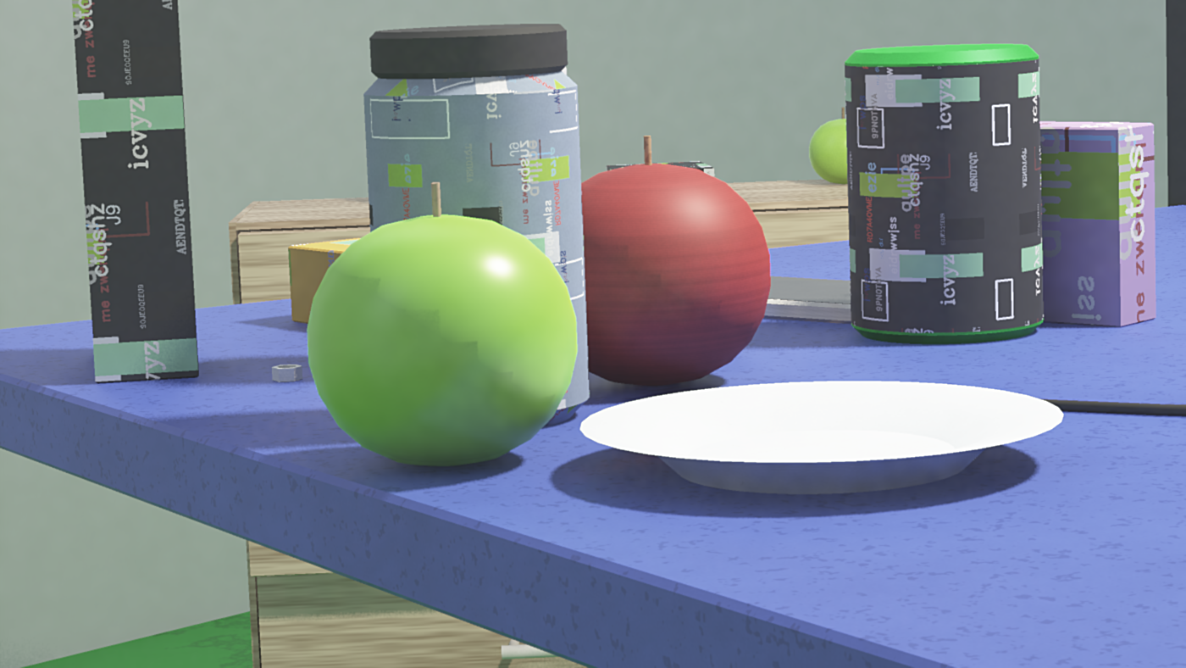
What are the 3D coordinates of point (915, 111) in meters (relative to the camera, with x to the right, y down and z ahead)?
(0.120, -0.083, 1.053)

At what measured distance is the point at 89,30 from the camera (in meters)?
1.030

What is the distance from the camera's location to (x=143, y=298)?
104.6cm

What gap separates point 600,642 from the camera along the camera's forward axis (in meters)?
0.713

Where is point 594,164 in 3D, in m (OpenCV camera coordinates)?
(0.002, -0.266, 4.446)

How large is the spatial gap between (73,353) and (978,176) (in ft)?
1.208

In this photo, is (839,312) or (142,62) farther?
(839,312)

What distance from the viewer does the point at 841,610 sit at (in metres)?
0.647

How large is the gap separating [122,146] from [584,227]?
0.189 m

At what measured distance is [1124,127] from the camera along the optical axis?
42.77 inches

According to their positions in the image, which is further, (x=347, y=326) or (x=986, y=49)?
(x=986, y=49)

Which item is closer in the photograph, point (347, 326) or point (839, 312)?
point (347, 326)

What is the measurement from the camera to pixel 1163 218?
1506 mm

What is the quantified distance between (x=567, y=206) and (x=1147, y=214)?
0.296m

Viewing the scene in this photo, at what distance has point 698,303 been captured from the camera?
95.4 centimetres

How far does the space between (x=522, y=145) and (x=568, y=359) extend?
89 mm

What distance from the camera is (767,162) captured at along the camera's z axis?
15.573ft
